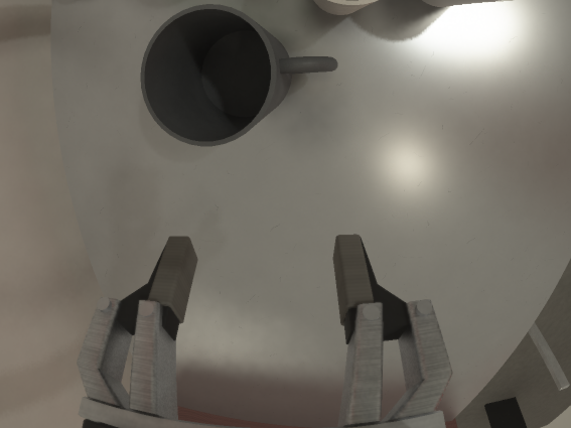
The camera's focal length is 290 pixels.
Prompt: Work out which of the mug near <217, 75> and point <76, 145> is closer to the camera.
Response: mug near <217, 75>

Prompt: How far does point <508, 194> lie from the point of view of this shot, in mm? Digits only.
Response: 264

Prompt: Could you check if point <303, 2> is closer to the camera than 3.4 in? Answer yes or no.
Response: no

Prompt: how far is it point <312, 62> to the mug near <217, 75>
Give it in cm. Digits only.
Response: 12.2

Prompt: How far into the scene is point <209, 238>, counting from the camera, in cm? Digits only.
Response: 32.8

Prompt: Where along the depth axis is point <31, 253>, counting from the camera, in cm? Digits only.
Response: 33.1

